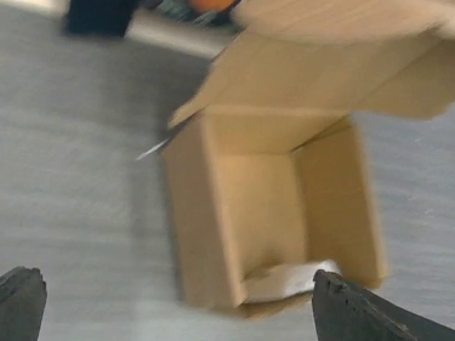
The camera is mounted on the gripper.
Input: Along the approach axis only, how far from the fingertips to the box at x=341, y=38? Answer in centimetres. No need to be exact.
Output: 7 cm
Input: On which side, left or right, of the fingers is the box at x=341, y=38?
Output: right
